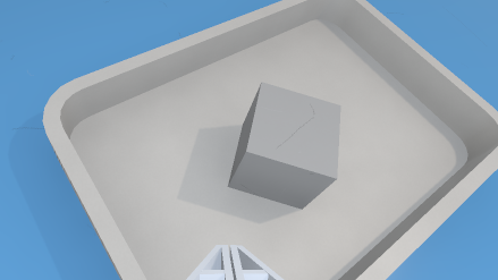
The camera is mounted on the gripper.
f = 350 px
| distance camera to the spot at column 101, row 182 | 6.3 inches |
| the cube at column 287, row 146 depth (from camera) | 5.9 inches |
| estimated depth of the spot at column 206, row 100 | 7.8 inches |
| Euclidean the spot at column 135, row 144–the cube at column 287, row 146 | 3.0 inches |
